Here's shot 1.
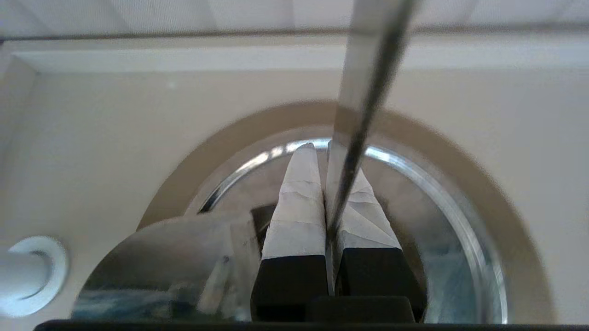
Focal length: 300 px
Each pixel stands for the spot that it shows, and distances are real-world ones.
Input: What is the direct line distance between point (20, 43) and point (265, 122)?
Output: approximately 0.276 m
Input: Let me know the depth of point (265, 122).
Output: approximately 0.273 m
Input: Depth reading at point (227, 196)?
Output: approximately 0.249 m
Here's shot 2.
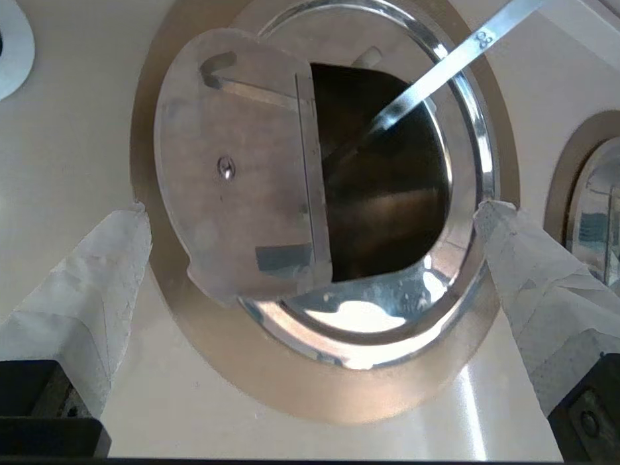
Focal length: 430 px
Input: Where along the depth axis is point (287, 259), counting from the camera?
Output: approximately 0.240 m
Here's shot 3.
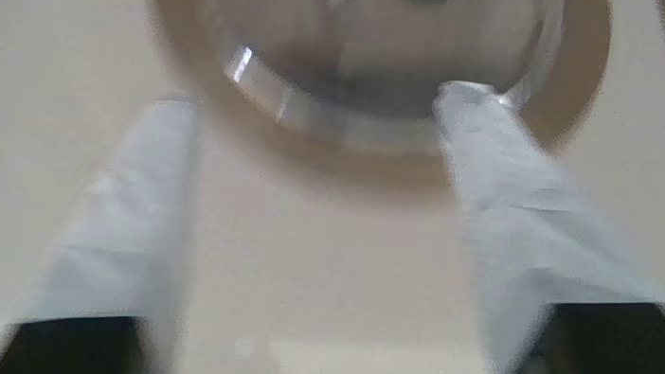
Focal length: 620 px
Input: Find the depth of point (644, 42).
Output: approximately 0.428 m
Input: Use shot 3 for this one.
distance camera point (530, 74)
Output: approximately 0.405 m
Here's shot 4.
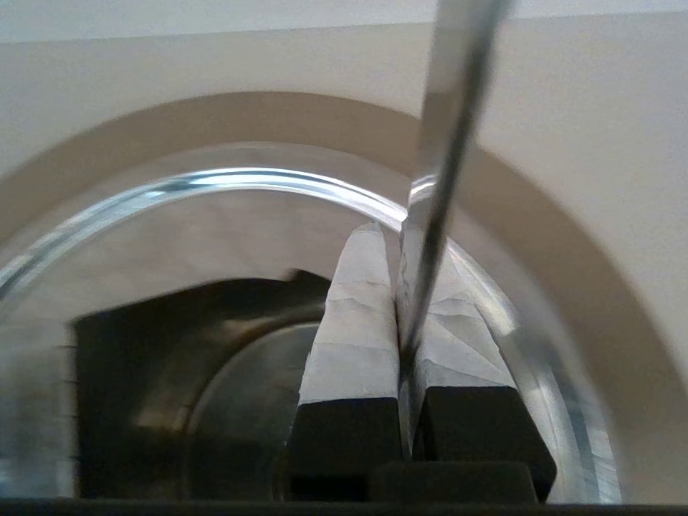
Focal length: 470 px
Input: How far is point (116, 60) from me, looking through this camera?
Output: approximately 0.216 m
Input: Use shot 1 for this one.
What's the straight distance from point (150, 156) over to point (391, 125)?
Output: approximately 0.218 m
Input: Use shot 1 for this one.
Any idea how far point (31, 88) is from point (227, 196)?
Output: approximately 0.258 m
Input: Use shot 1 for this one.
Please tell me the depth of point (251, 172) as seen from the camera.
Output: approximately 0.256 m
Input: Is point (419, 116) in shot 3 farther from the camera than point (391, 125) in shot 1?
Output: yep
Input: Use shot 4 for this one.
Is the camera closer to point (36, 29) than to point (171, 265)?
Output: nope
